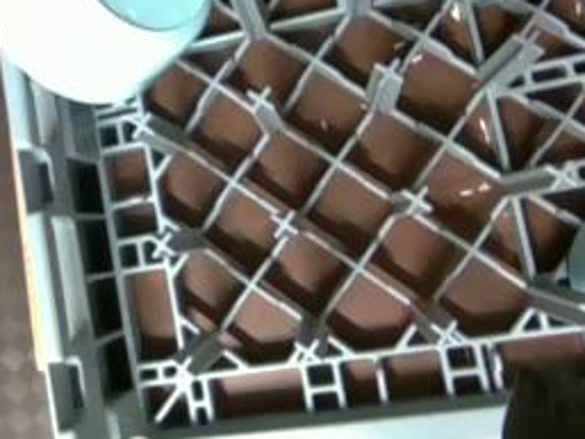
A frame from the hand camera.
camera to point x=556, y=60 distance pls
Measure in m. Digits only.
0.382

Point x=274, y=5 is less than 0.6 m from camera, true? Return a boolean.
true

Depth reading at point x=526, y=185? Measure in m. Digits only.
0.380

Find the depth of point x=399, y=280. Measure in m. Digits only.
0.394

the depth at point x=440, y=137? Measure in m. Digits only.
0.384

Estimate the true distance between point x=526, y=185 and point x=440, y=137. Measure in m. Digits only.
0.044

